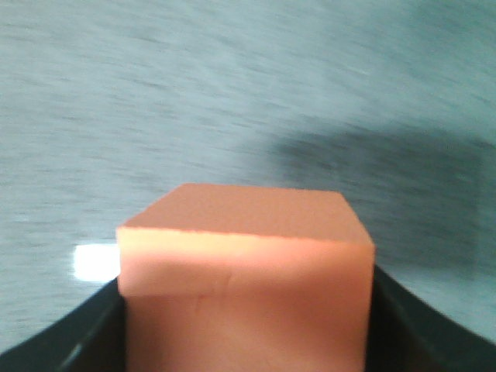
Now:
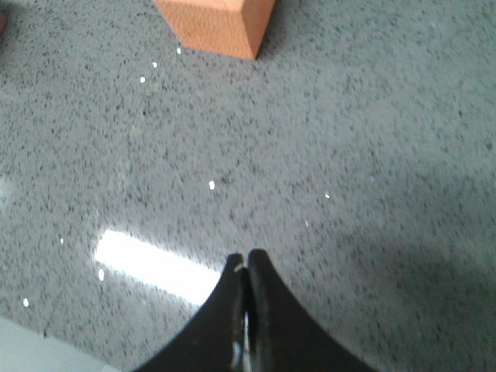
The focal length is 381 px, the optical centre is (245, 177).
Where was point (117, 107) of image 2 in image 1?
out of view
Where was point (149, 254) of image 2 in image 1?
out of view
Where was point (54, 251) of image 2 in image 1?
out of view
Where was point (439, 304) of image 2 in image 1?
out of view
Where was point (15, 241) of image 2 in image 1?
out of view
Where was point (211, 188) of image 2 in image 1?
out of view
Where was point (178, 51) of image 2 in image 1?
out of view
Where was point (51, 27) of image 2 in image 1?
out of view
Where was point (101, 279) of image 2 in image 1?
out of view
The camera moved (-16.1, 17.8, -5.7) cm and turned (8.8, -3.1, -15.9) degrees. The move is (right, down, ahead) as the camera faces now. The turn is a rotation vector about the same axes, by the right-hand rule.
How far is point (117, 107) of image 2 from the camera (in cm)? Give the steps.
Same point in image 1: out of view, so can't triangulate
Depth ~ 29.5 cm
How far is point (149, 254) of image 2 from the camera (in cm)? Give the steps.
Same point in image 1: out of view, so can't triangulate
Depth ~ 26.7 cm
